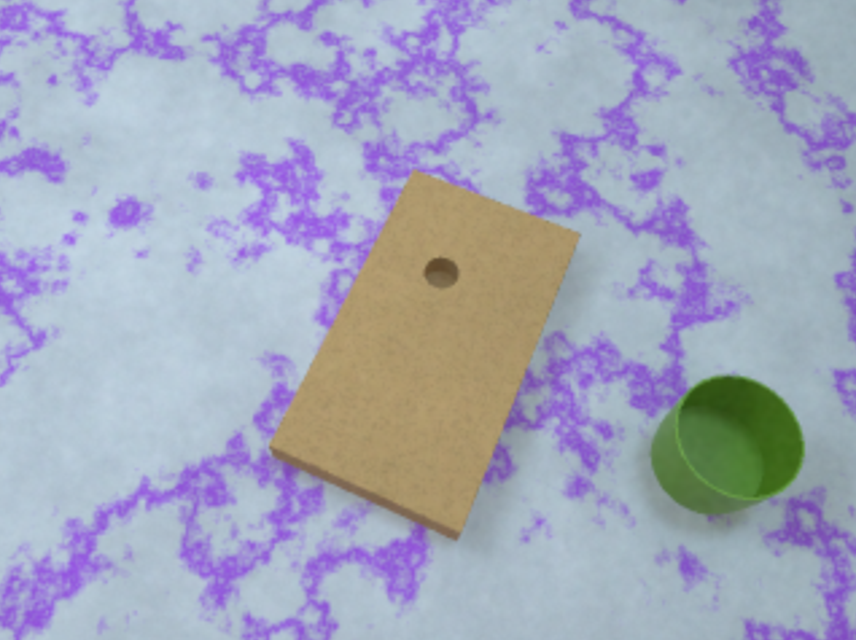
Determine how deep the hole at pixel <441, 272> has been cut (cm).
1.4
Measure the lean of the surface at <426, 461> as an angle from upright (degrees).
90
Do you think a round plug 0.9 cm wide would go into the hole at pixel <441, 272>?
yes
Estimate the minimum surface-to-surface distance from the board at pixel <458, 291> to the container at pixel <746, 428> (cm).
6.3
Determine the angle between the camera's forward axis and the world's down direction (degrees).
24
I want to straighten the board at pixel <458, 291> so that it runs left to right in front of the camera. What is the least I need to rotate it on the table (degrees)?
67
